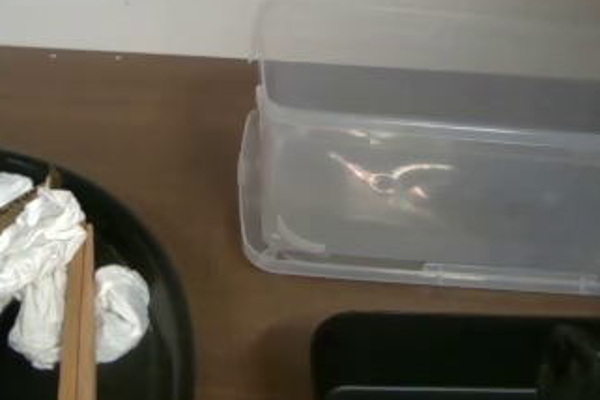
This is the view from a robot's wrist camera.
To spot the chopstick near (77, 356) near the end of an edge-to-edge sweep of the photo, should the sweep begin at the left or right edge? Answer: right
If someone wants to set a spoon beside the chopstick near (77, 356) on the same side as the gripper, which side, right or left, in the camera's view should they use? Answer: right
